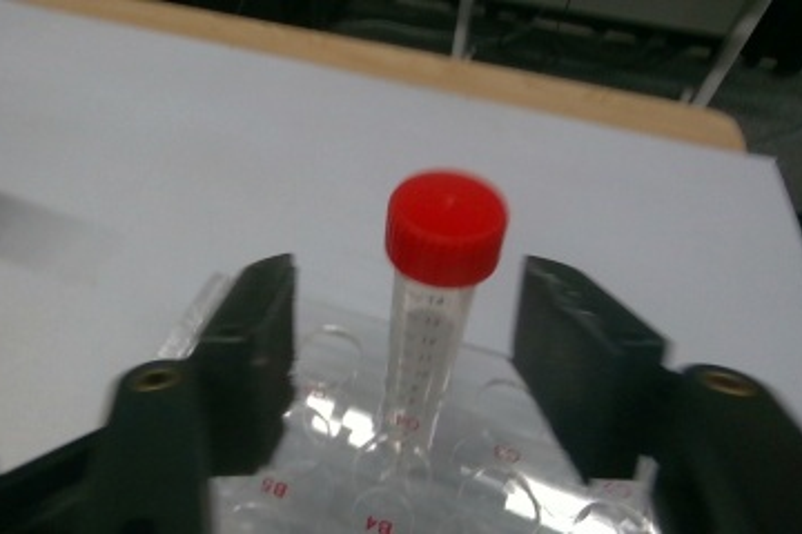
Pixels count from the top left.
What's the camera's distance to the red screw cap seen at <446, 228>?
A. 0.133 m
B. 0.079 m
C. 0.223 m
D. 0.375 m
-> B
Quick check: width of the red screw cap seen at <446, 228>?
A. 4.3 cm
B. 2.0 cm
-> B
